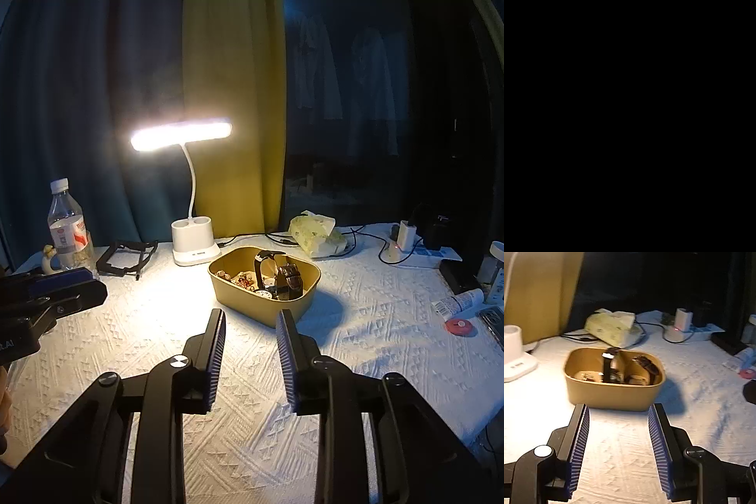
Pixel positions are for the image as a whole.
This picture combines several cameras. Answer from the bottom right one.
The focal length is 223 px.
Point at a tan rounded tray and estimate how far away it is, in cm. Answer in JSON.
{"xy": [613, 397], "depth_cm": 33.4}
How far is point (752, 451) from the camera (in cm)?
27.5
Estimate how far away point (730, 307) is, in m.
1.055
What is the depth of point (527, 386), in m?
0.380
